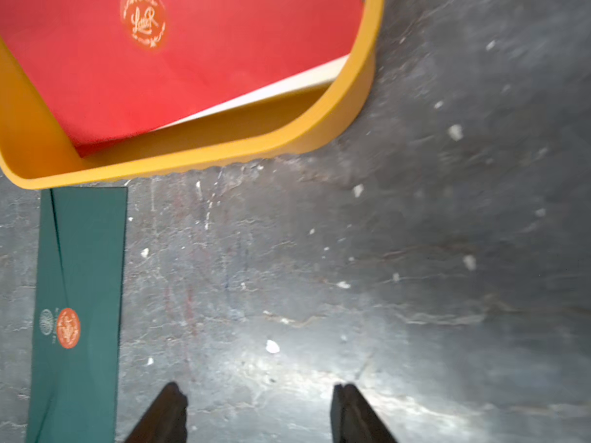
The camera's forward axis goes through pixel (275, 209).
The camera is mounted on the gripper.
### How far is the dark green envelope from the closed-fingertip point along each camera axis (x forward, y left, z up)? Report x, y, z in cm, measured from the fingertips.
[17.5, 14.8, 4.7]

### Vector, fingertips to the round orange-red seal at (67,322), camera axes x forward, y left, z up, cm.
[17.9, 16.4, -3.7]

